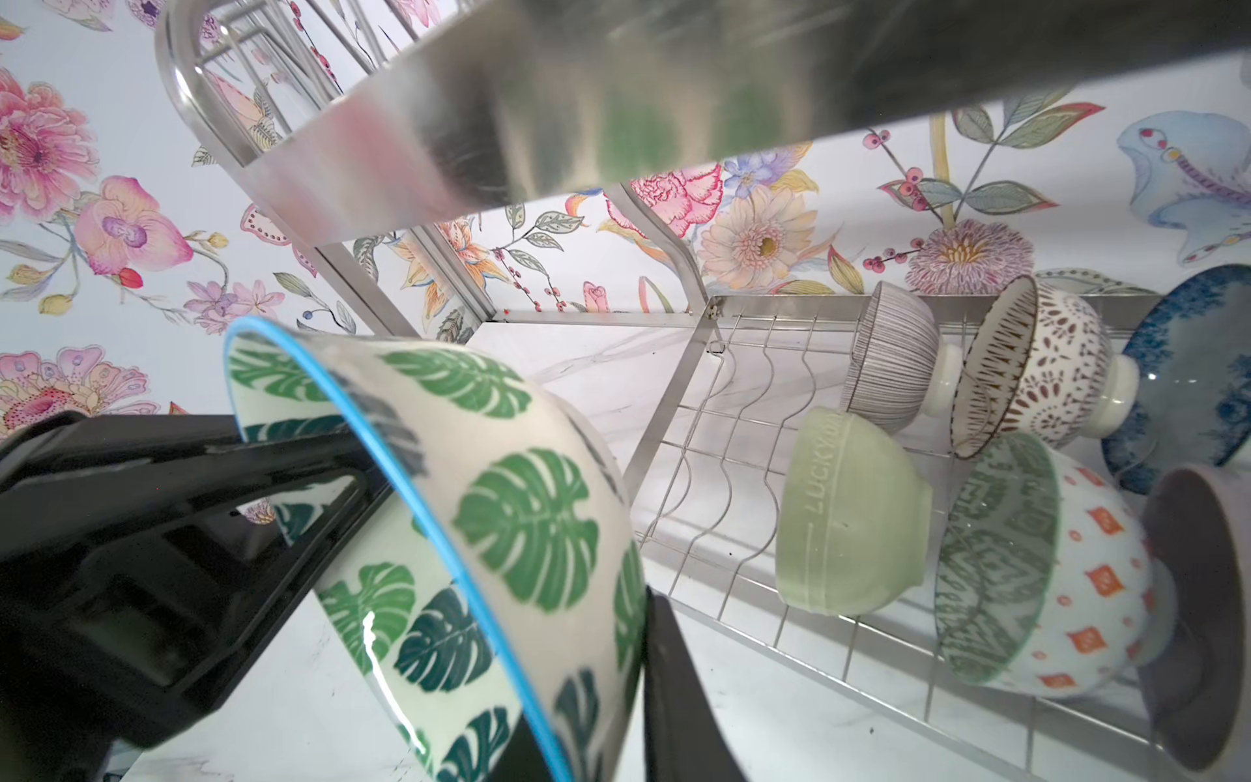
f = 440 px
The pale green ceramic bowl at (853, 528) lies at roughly 21.6 centimeters from the camera.
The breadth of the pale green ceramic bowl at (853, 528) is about 7.2 centimeters.
